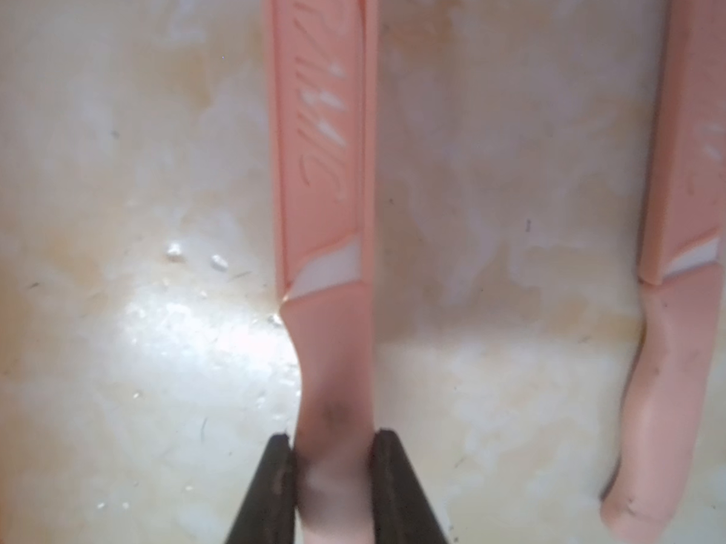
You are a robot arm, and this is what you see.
the salmon-pink fruit knife at (x=719, y=40) separation from fingertips:
0.13 meters
